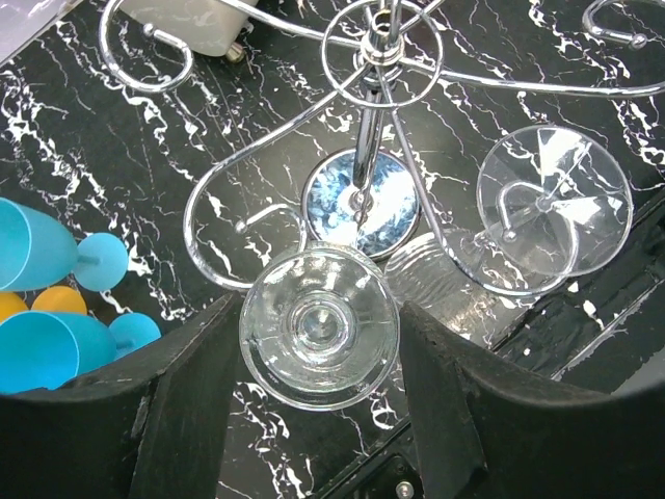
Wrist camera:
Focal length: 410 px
**Question:** Camera distance of the point at (54, 241), in cm? A rough figure will do.
**Answer:** 38

**Question:** From the point at (626, 166), how far is the point at (479, 63), in cm? A rough figure will do.
**Answer:** 22

**Question:** distance camera the point at (326, 198)
Use cm. A rough figure will do.
**Answer:** 49

**Question:** Which is closer: the point at (600, 432), the point at (327, 464)?
**Answer:** point at (600, 432)

**Question:** distance the point at (54, 241) and the point at (327, 464)
Use cm. A rough figure will do.
**Answer:** 38

**Question:** What is the distance between the camera and the point at (626, 166), in cm? A rough figure will do.
**Answer:** 49

**Question:** From the camera, how far is the point at (470, 296), in cm? A rough figure will do.
**Answer:** 48

